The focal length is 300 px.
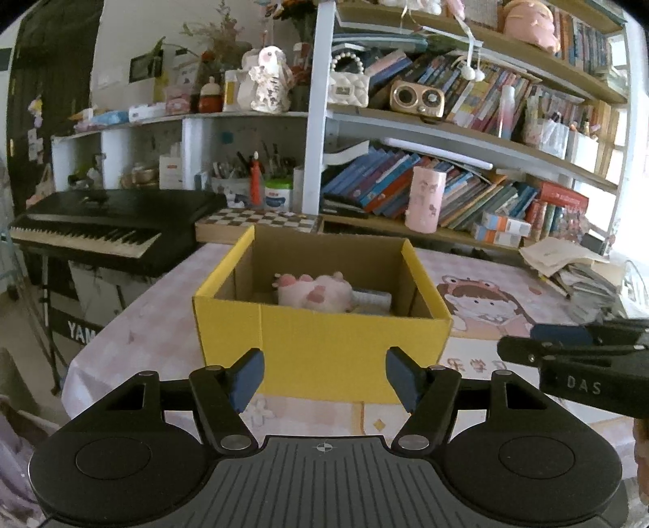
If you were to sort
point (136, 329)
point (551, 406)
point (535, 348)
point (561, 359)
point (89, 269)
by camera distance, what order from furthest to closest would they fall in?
point (89, 269), point (136, 329), point (535, 348), point (561, 359), point (551, 406)

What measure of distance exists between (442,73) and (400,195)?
36.9 centimetres

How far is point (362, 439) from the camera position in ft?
0.20

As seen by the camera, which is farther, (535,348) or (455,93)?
(455,93)

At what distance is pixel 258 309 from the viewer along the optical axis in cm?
25.2

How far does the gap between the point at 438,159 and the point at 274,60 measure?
1.629 feet

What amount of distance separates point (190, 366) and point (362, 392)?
0.659ft

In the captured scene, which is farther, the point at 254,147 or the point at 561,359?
the point at 254,147

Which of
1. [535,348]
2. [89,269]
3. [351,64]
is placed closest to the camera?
[535,348]

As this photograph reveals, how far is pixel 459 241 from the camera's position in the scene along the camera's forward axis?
751 mm

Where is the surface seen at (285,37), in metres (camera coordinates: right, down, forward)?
(-0.126, -0.737, 0.703)

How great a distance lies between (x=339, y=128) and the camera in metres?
0.90

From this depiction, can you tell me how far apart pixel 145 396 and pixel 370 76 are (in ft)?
2.62

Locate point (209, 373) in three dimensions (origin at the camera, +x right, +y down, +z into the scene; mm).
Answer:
(-39, 31, 93)

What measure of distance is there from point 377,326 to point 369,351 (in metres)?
0.03

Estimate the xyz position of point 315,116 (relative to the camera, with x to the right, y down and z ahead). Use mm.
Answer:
(-26, -385, 644)

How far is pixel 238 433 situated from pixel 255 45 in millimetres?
1050

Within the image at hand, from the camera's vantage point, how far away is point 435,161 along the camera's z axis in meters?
0.73

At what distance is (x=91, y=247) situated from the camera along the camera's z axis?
56.8cm

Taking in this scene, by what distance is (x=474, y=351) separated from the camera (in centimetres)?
39.8

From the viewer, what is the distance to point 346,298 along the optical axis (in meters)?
0.41

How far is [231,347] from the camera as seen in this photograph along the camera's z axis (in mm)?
274
